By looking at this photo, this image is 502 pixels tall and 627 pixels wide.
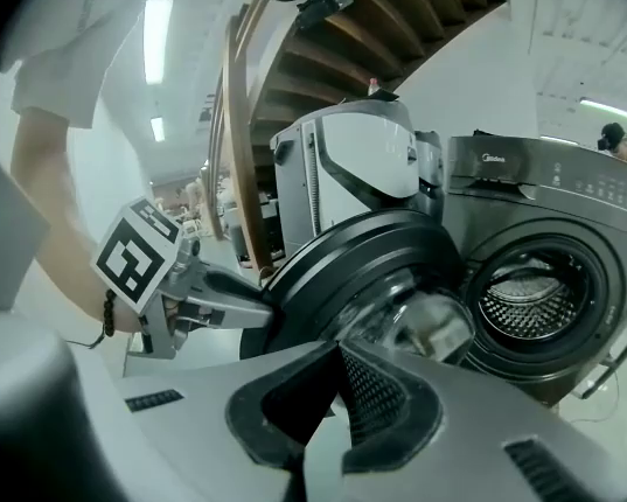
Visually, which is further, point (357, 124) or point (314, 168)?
point (314, 168)

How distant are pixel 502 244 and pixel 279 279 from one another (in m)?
0.451

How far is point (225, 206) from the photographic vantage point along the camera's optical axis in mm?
1661

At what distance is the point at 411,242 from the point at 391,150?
1.737ft

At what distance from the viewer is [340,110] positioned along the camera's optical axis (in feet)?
1.809

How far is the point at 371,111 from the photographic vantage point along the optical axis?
0.507m

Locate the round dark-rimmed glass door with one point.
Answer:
(355, 265)

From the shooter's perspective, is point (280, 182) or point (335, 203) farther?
point (280, 182)

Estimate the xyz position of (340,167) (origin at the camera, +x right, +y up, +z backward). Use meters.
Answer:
(0.095, 0.314, -0.621)

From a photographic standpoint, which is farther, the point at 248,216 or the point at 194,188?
the point at 194,188

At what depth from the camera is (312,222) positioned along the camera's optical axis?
0.783 meters

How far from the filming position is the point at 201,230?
3554 mm

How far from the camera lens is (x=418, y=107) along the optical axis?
120.2cm

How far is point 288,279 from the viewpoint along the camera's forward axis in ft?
0.650

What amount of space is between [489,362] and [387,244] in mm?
565

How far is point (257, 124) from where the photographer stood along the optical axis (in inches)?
48.86

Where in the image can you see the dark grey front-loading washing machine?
[548,188]

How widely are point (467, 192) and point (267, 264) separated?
60.80 inches

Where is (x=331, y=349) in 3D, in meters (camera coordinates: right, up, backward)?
(0.009, -0.057, -0.094)
